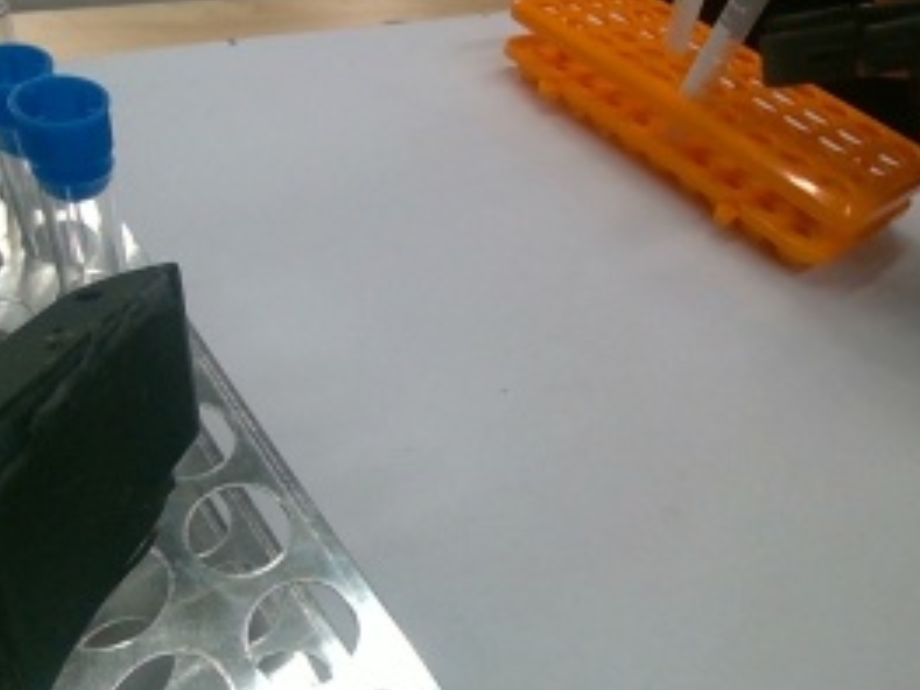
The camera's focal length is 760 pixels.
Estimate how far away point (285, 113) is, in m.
0.396
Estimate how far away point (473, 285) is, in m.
0.325
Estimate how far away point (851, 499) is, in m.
0.282
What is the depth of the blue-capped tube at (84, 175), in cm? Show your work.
Actual size ≈ 1.4 cm
Edge pixels: (40, 188), (114, 167)
Size in the image = √((114 − 40)² + (188 − 167)²) = 77 px
Depth = focal length × actual size / size in the image = 760 × 1.4 / 77 = 13.8 cm
